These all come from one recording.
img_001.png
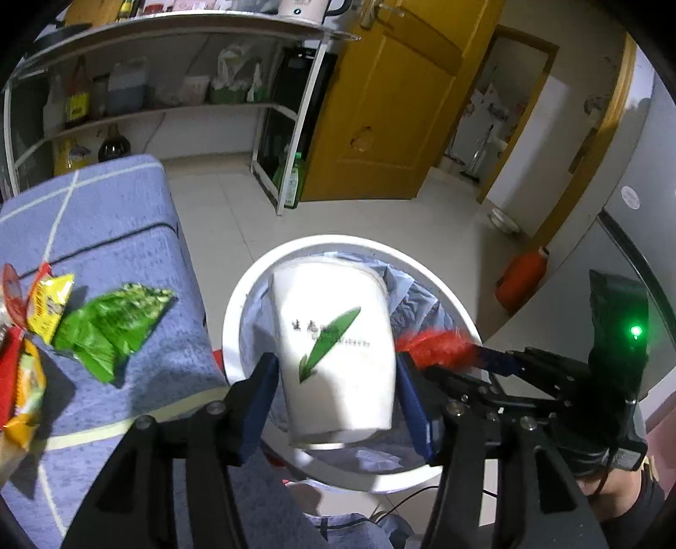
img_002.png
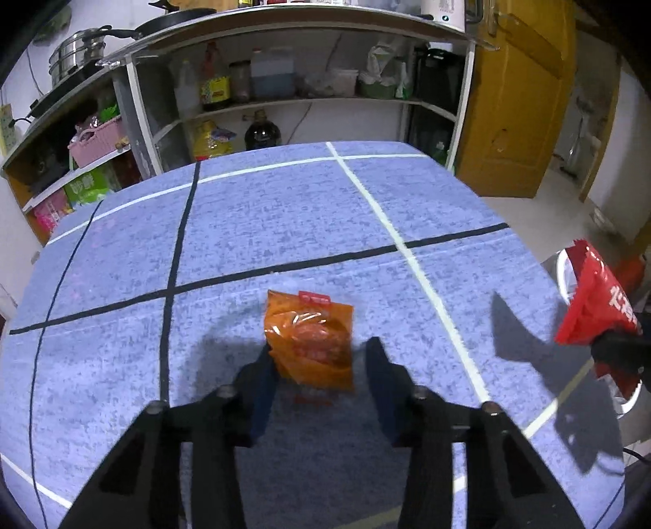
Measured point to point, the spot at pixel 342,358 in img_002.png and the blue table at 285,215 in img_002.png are 12.5 cm apart.
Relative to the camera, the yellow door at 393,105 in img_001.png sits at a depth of 87.9 cm.
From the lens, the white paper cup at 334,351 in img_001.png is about 10.0 cm away.
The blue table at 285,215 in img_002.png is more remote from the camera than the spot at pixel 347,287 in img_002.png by 4.4 cm.
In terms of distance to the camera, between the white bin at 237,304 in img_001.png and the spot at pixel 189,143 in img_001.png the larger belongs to the spot at pixel 189,143 in img_001.png.
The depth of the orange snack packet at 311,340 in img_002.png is 11.7 cm.
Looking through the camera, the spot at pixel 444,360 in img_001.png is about 17.7 cm away.
